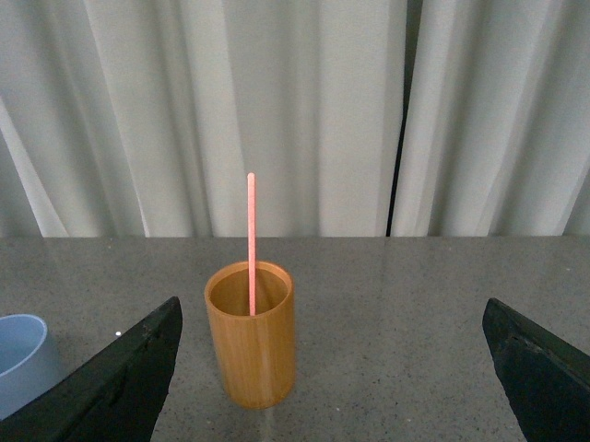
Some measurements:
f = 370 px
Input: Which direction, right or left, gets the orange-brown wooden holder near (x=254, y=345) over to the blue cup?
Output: left
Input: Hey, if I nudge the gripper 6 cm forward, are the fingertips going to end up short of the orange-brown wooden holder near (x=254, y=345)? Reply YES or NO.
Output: YES
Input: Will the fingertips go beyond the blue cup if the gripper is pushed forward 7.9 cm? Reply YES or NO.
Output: NO
